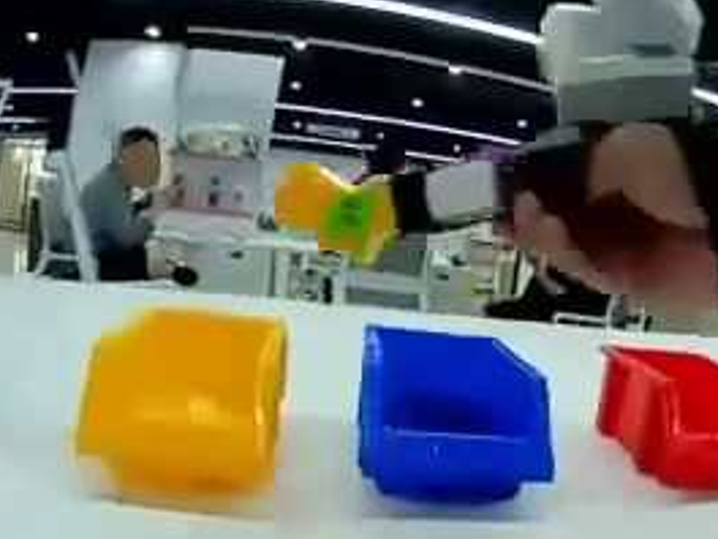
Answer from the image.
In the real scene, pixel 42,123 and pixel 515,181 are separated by 5.756 metres, point to point.
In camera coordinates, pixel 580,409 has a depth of 0.544 metres.
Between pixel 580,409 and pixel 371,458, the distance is 0.325 metres.
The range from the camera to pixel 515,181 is 0.226 metres.
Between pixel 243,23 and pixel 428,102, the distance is 2.015 metres.
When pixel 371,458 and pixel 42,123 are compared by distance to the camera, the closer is pixel 371,458.
